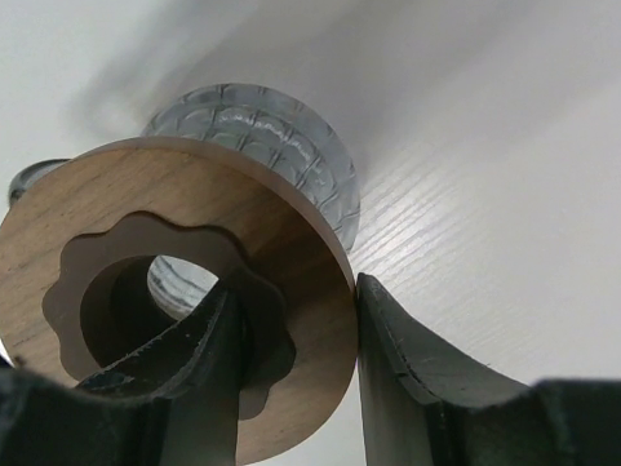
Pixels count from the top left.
(1) Checking: how far is the point at (417, 172) from my camera right now? (Unit: mm) Tell me briefly.
Solution: I'd estimate 242 millimetres.
(2) How far does the point at (603, 17) lie from the point of view of this shot? (Unit: mm) Tell me briefly.
Solution: 215 millimetres, roughly.
(3) If you measured straight from the point at (603, 17) to the point at (510, 293) with a ruler, what would you get? (Unit: mm) Tell me briefly.
Solution: I'd say 133 millimetres.
(4) how far is the point at (403, 242) from the point at (177, 79) in real life
(Unit: mm) Tell me briefly.
Solution: About 134 millimetres, straight-line.
(5) What's the distance to the point at (403, 242) from the camera position? (Unit: mm) Tell me briefly.
Solution: Depth: 253 millimetres.
(6) Give the depth of the point at (177, 79) relative to the camera. (Unit: mm) Tell me briefly.
Solution: Close to 236 millimetres.
(7) Check: the point at (600, 275) nearer than 130 millimetres to camera?
Solution: No
